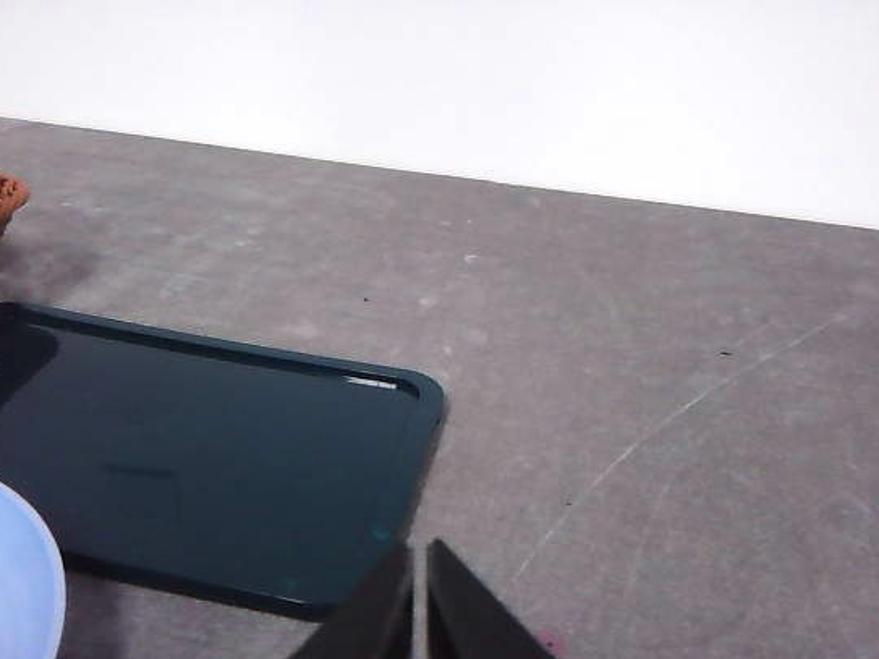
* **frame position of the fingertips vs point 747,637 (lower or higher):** Higher
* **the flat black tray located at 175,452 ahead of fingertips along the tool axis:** 0.186m
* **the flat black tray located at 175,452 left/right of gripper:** Left
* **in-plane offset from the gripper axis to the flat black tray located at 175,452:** 0.106m to the left and 0.071m down
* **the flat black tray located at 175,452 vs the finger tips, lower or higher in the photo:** Higher
